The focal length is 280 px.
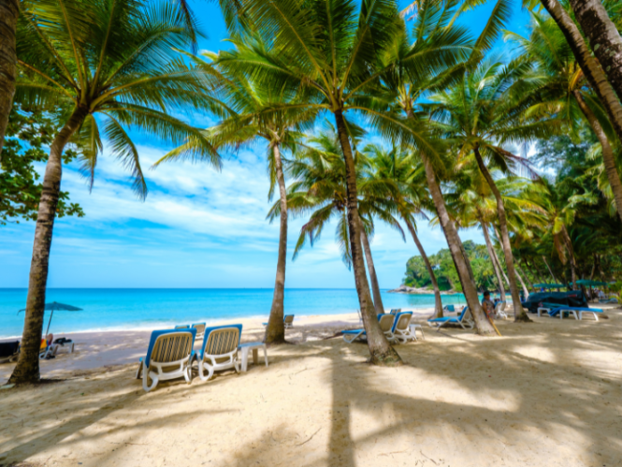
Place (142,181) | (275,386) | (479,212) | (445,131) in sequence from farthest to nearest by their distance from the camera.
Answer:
(479,212) > (445,131) > (142,181) > (275,386)

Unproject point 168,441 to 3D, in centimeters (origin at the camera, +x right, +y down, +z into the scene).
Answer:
(-148, 215, 289)

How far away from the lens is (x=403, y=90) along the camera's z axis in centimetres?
936

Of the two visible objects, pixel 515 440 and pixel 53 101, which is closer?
pixel 515 440

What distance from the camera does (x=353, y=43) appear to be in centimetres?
620

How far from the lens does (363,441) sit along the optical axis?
2804 millimetres

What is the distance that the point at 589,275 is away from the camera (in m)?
32.4

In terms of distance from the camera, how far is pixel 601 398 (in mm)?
3626

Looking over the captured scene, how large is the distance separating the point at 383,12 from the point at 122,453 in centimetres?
801

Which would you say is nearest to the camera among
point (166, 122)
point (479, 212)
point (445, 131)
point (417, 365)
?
point (417, 365)

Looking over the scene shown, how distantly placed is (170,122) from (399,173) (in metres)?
12.2

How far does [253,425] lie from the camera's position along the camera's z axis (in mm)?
3218

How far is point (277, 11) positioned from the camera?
520cm

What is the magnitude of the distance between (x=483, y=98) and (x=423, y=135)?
6182mm

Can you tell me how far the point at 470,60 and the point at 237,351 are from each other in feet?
28.7

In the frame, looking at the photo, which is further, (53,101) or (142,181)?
(142,181)

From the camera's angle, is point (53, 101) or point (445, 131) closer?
point (53, 101)

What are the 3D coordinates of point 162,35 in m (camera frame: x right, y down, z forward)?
(-3.11, -4.13, 5.82)

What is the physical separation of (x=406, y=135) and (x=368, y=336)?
15.7ft

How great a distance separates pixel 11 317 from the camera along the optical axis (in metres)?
26.9

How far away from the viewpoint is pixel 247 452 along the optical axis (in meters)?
2.69

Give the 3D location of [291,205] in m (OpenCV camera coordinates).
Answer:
(-0.94, -1.30, 13.09)

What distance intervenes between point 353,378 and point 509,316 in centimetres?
1318
